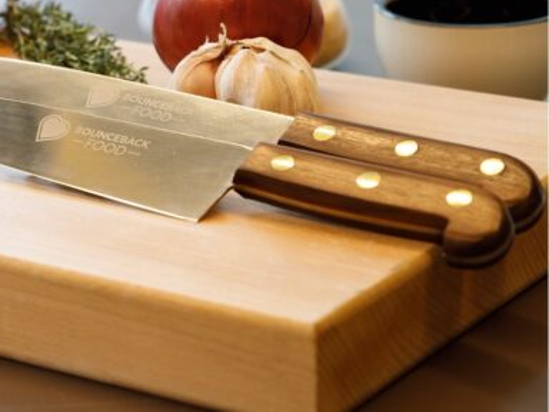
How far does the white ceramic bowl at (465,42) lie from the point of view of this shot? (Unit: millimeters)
996 millimeters
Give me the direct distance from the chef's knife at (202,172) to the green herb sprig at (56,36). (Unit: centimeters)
24.1 centimeters
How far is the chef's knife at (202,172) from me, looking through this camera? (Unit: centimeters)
82.4 centimeters
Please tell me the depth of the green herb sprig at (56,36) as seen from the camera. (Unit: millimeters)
1043 millimeters
